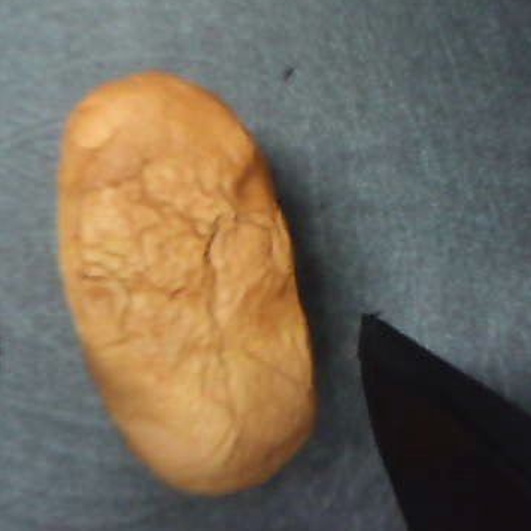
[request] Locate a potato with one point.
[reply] (x=184, y=285)
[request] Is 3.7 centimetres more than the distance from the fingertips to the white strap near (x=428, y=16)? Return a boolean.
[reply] I can't see the white strap here.
